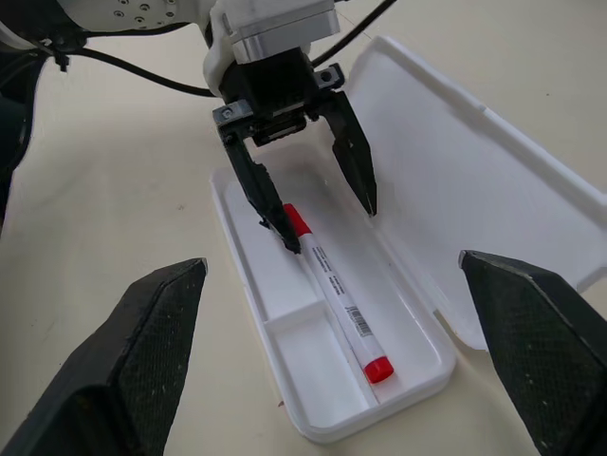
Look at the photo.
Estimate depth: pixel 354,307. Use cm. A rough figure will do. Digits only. 21
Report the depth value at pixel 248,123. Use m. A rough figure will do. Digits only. 0.21
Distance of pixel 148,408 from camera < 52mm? No.
